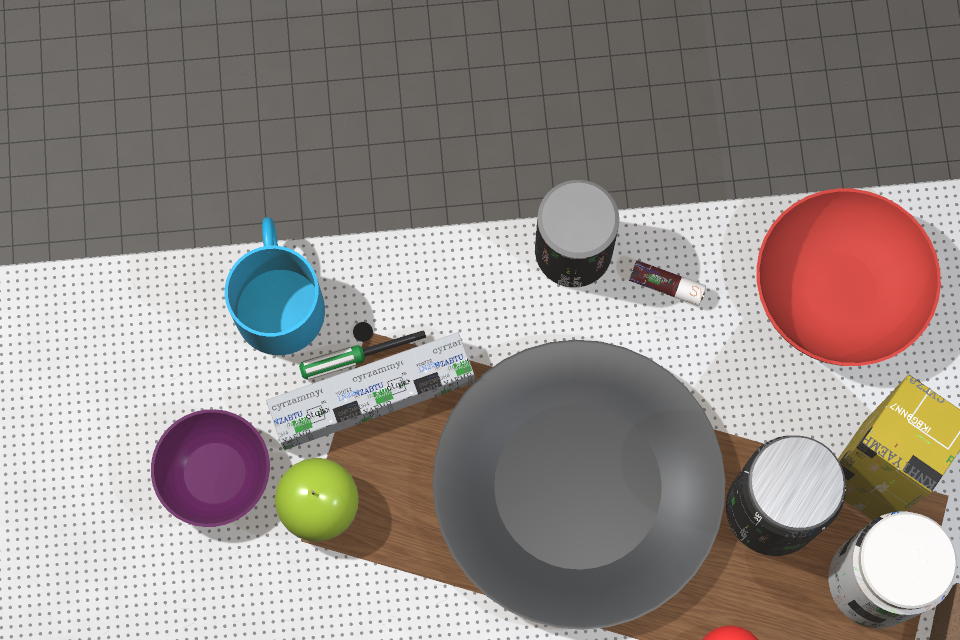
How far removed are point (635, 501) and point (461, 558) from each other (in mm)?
170

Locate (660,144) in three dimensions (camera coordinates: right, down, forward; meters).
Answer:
(0.254, -0.247, 2.784)

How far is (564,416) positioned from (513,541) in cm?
12.6

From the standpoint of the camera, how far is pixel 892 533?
5.491 feet

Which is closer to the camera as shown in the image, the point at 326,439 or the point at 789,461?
the point at 789,461

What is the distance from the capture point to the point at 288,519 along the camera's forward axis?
1774 millimetres

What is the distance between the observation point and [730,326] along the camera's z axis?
6.147 feet

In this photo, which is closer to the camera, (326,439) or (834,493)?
(834,493)

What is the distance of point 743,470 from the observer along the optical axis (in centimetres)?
172.2

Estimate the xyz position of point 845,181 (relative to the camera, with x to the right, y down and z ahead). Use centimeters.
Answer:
(51.1, -19.4, 277.0)

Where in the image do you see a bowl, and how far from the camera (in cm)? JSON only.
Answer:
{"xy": [210, 468], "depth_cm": 183.9}

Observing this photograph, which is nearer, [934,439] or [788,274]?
[934,439]

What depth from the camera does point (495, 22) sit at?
2.830m

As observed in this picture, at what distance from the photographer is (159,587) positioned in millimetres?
1816

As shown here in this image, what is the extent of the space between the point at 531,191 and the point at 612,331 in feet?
3.008

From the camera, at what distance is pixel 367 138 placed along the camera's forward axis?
9.148ft

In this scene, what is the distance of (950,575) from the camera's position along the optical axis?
1.665 m

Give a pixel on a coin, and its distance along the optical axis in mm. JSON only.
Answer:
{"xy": [363, 331], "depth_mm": 1871}

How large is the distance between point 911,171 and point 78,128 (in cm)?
117.1
